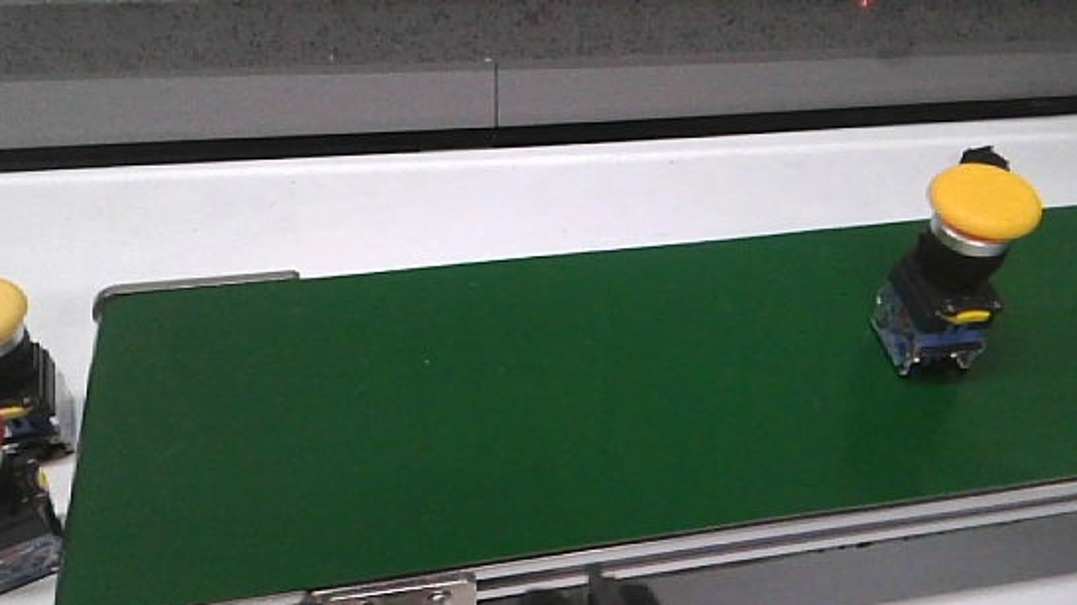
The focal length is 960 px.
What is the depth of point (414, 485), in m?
0.335
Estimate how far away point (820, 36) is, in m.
0.568
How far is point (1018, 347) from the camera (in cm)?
39.7
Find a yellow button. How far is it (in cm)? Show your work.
Pixel: (983, 201)
Edge pixels: (932, 202), (1040, 202)
Size in pixels = 1040 - 932 = 108 px
True size: about 3.6 cm
Depth = focal length * true size / size in pixels = 960 * 3.6 / 108 = 32.0 cm
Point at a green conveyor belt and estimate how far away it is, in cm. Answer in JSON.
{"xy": [349, 428], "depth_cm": 35.0}
